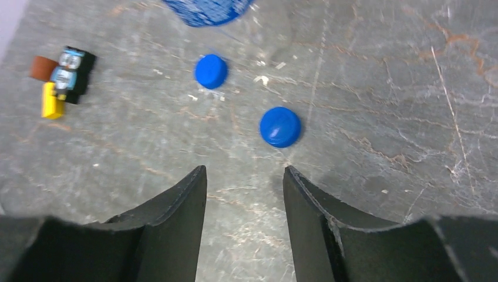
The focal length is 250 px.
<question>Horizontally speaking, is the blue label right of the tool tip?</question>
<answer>no</answer>
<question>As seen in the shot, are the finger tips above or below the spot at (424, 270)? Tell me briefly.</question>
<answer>In the shot, the finger tips are above the spot at (424, 270).</answer>
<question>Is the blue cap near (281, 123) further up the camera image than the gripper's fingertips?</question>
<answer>Yes.</answer>
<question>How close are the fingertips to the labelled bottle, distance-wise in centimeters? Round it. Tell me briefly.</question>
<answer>roughly 15 centimeters</answer>
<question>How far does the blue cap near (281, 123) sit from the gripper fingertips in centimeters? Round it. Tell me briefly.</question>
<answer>Around 6 centimeters to the blue cap near (281, 123).</answer>
